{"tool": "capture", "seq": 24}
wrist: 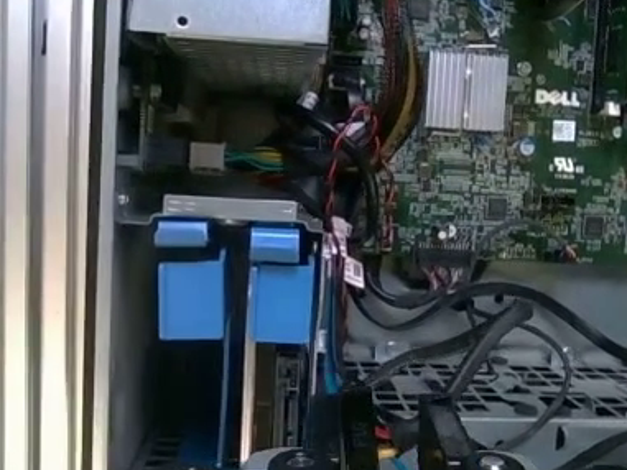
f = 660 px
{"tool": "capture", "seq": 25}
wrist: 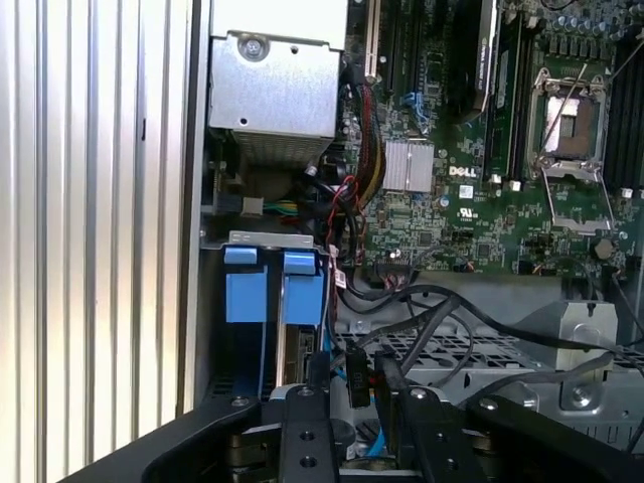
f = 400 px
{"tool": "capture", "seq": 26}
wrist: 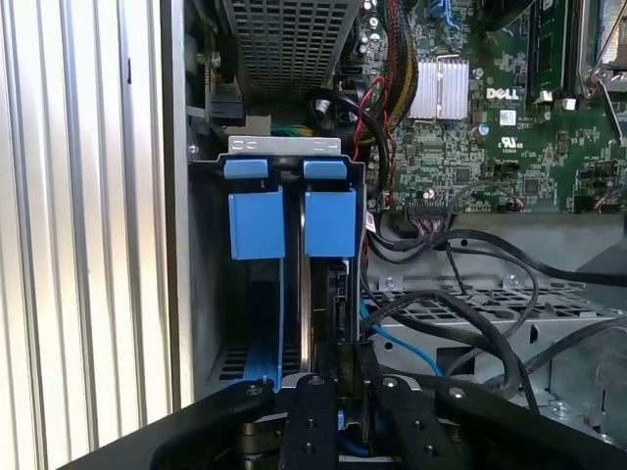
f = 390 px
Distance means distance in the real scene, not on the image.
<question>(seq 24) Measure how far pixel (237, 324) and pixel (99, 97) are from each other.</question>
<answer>9.0 cm.</answer>
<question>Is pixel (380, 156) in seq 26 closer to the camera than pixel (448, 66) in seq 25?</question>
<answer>Yes.</answer>
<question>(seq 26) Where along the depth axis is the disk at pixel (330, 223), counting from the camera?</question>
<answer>15.4 cm.</answer>
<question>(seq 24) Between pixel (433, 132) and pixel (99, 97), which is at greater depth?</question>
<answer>Pixel (433, 132).</answer>
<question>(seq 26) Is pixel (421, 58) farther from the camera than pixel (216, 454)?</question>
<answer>Yes.</answer>
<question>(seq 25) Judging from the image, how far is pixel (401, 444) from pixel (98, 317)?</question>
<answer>33.5 cm.</answer>
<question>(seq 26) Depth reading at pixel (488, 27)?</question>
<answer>26.9 cm.</answer>
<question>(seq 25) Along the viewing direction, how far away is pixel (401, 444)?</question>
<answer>9.7 cm.</answer>
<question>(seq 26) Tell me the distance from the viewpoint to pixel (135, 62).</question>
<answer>29.3 cm.</answer>
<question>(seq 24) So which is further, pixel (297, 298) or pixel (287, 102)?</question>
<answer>Pixel (287, 102).</answer>
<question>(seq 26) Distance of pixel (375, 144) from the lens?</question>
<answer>24.5 cm.</answer>
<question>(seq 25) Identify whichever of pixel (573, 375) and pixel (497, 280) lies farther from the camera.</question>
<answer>Pixel (497, 280).</answer>
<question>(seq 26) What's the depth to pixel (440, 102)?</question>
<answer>28.6 cm.</answer>
